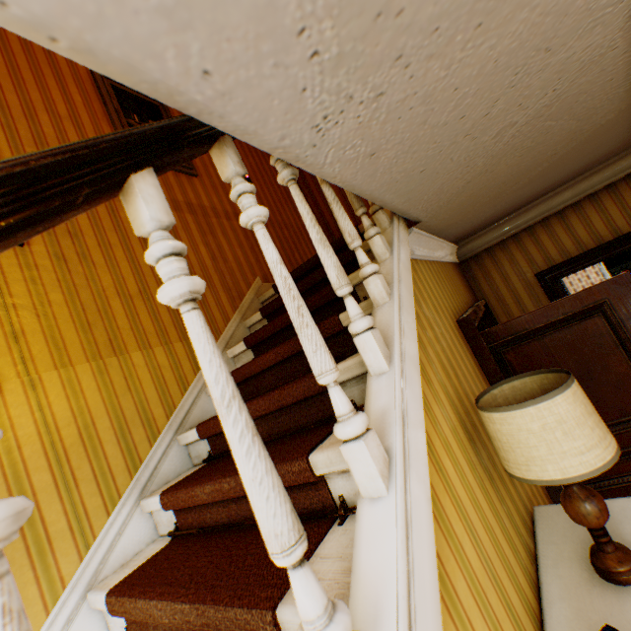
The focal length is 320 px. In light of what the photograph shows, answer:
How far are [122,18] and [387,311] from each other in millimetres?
1161

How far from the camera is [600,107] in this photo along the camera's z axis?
172cm

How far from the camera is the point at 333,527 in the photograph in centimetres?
105

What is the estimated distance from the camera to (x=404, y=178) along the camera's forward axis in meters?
1.45

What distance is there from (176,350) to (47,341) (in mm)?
773

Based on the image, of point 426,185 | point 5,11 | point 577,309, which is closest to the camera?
point 5,11

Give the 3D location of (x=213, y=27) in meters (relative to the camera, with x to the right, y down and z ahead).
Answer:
(-0.17, -0.48, 0.53)

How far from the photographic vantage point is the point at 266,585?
896 millimetres

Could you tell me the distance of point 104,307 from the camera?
7.02 ft

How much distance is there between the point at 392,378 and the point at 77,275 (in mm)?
2166

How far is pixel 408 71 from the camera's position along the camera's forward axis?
0.82 metres

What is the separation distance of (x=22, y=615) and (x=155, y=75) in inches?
29.8

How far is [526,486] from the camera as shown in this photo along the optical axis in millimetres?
1967

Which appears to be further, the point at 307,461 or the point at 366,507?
the point at 307,461

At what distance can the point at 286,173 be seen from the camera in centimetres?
121

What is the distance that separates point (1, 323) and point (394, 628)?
7.25 feet

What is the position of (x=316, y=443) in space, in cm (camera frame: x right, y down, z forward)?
(1, 48, 119)

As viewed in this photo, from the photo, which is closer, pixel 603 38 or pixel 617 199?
pixel 603 38

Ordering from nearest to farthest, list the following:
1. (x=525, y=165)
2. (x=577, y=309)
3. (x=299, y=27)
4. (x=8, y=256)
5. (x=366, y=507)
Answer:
(x=299, y=27), (x=366, y=507), (x=8, y=256), (x=525, y=165), (x=577, y=309)

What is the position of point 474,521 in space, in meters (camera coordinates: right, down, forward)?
(0.60, 0.77, 1.18)

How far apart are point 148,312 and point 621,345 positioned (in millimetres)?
3471

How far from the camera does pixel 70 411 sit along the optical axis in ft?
5.76

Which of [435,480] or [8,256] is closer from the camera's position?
[435,480]
